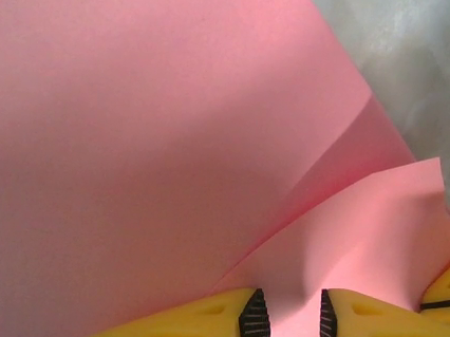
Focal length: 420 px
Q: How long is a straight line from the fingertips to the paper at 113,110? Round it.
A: Roughly 6 cm.
